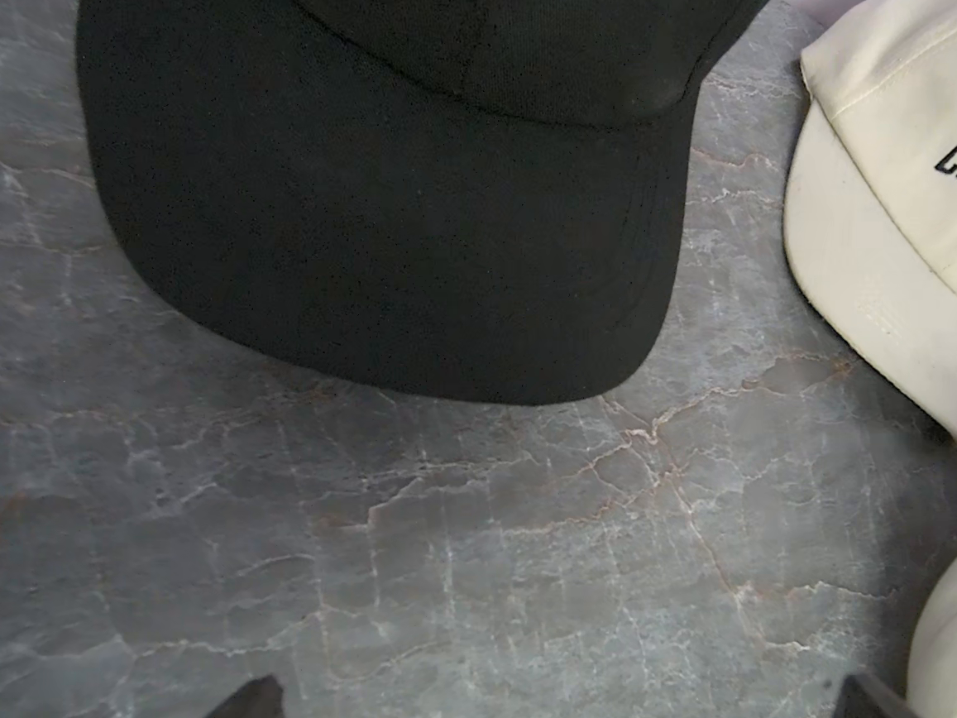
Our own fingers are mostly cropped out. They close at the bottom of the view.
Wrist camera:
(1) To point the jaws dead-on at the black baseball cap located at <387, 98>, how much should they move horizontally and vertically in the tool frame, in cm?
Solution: 4.5 centimetres left, 8.6 centimetres up
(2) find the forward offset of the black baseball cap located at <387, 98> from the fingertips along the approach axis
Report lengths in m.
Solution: Roughly 0.116 metres
